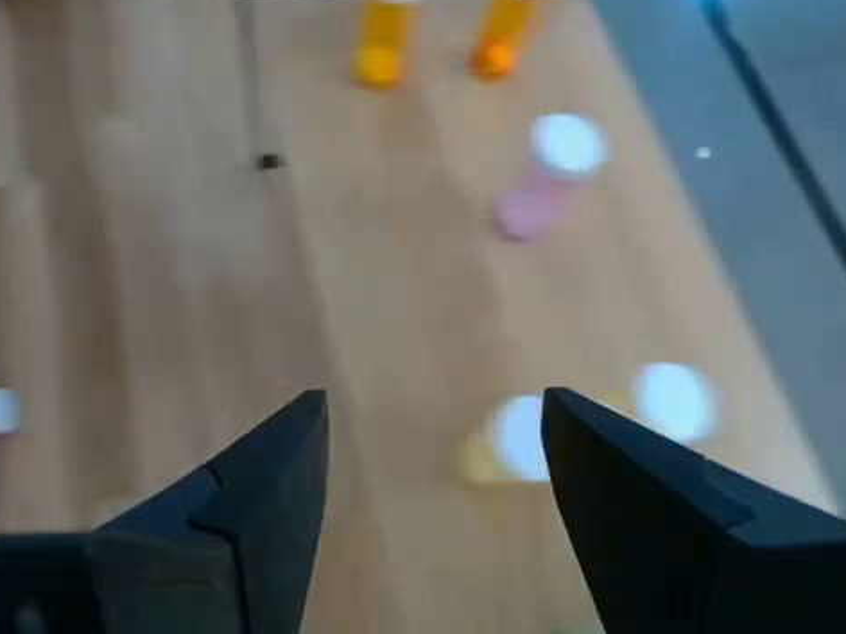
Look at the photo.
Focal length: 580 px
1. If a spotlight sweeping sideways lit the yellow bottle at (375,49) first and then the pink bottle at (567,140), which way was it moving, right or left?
Right
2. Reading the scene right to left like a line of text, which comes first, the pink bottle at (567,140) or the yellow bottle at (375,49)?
The pink bottle
